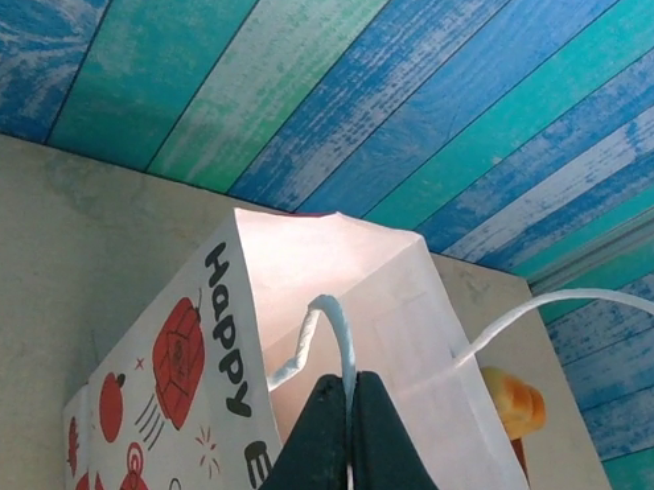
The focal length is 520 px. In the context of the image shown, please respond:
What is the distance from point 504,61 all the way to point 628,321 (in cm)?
56.5

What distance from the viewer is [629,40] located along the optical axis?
1.673 ft

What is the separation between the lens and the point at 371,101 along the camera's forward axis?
0.521 m

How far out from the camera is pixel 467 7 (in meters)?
0.446

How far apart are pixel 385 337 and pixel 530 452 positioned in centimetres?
51.7

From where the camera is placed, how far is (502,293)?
86.2 cm

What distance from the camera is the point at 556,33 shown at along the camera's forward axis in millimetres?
488

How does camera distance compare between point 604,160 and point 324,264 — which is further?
point 604,160

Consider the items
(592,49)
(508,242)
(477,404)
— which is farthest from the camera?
(508,242)

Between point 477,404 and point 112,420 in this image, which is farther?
point 112,420

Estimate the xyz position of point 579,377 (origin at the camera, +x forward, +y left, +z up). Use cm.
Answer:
(89.3, -44.1, -23.1)

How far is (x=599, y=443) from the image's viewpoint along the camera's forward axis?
84.5 centimetres

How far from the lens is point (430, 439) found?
0.262 m

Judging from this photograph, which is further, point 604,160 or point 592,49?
point 604,160

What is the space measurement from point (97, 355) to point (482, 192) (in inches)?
20.37

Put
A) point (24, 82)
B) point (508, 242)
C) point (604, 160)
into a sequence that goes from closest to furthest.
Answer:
point (24, 82) → point (604, 160) → point (508, 242)

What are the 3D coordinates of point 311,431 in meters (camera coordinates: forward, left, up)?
(0.071, 0.002, -0.025)

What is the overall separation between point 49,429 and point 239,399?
25.0cm

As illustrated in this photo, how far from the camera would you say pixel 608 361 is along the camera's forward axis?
2.816ft

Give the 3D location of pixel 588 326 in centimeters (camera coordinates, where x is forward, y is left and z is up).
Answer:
(89.8, -46.2, -14.4)

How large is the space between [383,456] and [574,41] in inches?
21.61

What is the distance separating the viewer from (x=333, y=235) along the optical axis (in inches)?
9.57

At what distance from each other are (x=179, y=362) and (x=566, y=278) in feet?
2.841
